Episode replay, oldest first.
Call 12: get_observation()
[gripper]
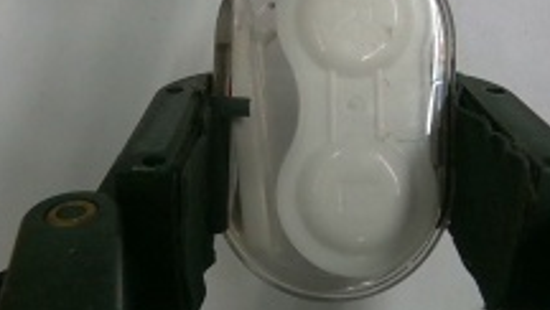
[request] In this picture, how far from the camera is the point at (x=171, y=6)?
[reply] 0.151 metres
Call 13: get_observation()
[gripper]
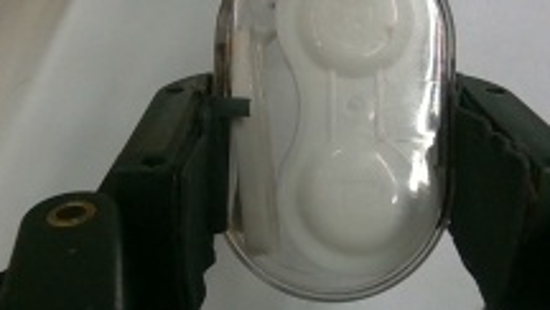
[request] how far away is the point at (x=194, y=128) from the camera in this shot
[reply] 0.080 metres
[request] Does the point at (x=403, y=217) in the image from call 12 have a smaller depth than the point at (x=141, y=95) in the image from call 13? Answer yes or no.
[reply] yes
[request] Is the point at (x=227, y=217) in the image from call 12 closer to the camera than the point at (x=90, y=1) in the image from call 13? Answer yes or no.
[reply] yes
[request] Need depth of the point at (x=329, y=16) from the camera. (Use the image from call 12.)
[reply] 0.078 metres
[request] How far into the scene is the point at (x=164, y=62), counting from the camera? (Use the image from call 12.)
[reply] 0.150 metres
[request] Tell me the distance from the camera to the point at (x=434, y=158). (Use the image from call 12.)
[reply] 0.083 metres
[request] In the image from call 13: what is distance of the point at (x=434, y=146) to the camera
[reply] 0.082 metres
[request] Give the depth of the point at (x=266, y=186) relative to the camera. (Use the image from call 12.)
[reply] 0.080 metres
